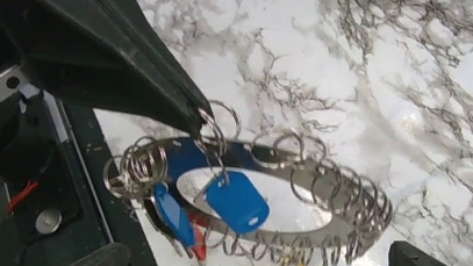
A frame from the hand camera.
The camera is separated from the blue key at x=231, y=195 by 22 cm.
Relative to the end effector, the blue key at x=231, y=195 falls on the left.
